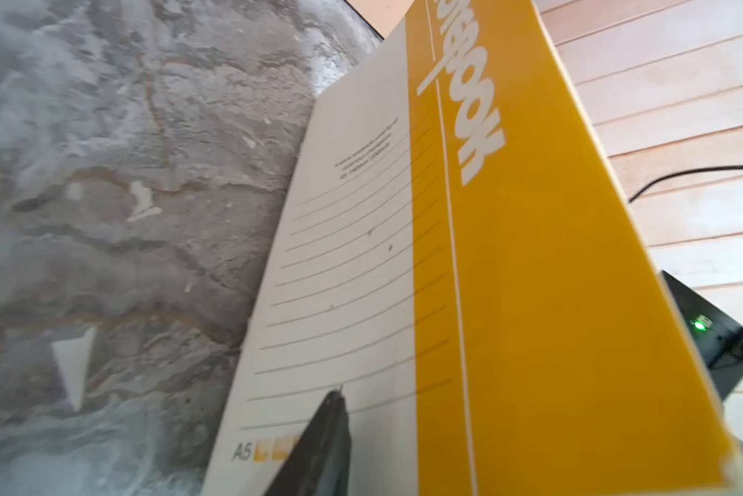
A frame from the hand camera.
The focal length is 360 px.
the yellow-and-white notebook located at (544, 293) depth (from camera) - 6.9 cm
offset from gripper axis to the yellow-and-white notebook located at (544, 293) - Right 2.5 cm, up 4.1 cm
